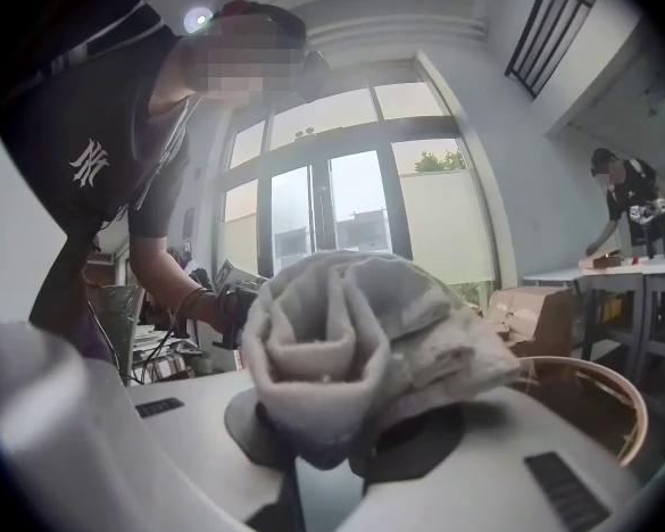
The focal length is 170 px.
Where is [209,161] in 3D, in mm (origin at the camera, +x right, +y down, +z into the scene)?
(-2032, -1695, 2269)

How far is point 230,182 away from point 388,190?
7.982ft

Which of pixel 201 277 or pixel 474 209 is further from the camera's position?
pixel 201 277

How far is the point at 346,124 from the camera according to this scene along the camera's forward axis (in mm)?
1938

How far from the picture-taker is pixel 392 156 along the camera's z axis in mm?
1724

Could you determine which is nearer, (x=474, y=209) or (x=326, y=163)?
(x=474, y=209)

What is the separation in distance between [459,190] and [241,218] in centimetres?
282.3

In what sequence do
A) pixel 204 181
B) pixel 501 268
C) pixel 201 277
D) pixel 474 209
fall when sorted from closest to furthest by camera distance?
pixel 501 268 → pixel 474 209 → pixel 201 277 → pixel 204 181

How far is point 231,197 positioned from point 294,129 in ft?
4.73

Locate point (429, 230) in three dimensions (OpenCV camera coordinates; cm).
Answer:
(98.3, -37.2, 158.1)

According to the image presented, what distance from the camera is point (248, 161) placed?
7.461 ft

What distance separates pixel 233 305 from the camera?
263mm

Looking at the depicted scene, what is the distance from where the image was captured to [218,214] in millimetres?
2488

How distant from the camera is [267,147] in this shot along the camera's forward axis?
223.2 centimetres

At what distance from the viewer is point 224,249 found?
2359 millimetres

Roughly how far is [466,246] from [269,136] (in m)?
3.10

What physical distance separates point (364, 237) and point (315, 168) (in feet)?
3.51

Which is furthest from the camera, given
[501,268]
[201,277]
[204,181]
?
[204,181]

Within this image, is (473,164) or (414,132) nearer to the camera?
(473,164)

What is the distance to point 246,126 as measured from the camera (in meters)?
2.54

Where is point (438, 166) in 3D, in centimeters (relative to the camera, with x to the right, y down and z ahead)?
(119.0, -115.4, 160.1)

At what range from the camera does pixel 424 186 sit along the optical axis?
1.63m

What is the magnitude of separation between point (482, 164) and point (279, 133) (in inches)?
109.10
